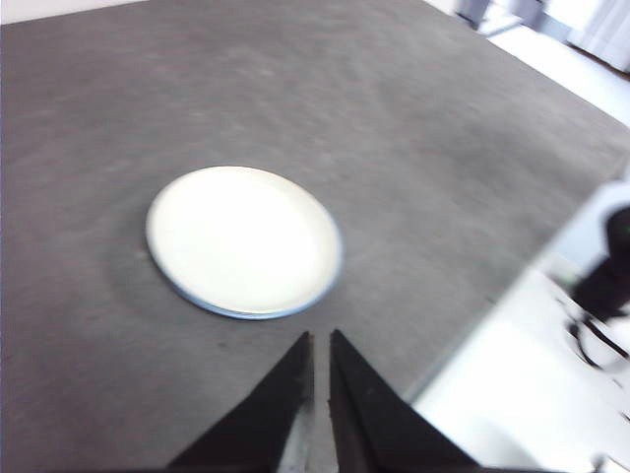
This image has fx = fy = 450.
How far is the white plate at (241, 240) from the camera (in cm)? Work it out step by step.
Physical size: about 22.4 cm
Edge pixels: (146, 218), (339, 266)
Size in the image = sqrt((339 - 146)^2 + (266 - 218)^2) = 199 px
Distance from the camera = focal length * physical size / size in the image = 450 * 22.4 / 199 = 50.7 cm
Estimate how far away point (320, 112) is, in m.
0.713
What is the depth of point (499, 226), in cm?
63.1
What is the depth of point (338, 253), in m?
0.525
